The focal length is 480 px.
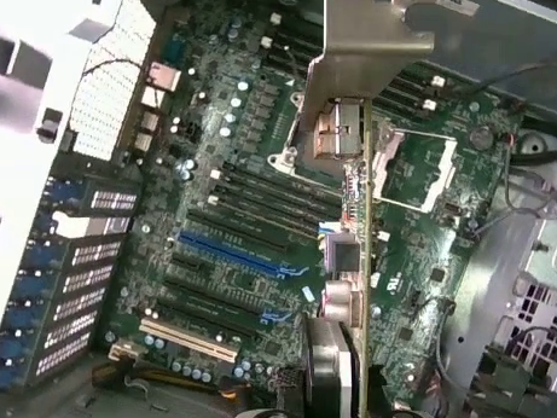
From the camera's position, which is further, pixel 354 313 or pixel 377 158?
pixel 377 158

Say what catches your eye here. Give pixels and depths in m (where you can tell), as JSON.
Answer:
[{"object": "gpu", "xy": [359, 189]}, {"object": "green motherboard", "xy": [207, 189], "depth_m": 0.412}]

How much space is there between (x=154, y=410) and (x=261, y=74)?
0.928 ft

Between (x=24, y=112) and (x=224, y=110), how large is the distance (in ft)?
0.588

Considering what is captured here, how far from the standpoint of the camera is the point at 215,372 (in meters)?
0.409

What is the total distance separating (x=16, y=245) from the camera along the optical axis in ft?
0.875

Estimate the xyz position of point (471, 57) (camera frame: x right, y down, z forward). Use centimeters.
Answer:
(14.8, -11.6, 36.3)

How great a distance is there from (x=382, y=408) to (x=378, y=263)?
29.5 cm

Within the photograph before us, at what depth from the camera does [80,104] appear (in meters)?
0.303

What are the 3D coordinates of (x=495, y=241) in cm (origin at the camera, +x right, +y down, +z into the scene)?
(19.2, 2.8, 41.0)

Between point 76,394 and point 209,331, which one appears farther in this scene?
point 209,331

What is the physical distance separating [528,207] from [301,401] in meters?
0.368

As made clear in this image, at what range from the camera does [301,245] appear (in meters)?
0.408

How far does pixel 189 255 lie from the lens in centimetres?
41.2

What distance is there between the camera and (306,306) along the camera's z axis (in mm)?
408

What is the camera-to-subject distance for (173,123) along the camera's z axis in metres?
0.411

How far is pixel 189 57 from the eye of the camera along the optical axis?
0.414 metres

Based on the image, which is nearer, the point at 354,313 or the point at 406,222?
the point at 354,313
